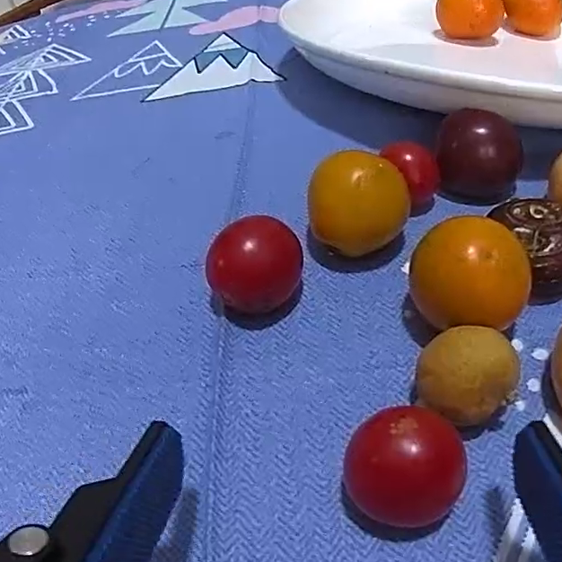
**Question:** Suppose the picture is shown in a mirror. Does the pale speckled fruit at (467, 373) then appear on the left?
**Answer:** yes

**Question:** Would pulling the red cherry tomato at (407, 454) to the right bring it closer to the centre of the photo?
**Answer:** no

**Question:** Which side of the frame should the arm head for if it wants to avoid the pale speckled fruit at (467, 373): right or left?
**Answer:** left

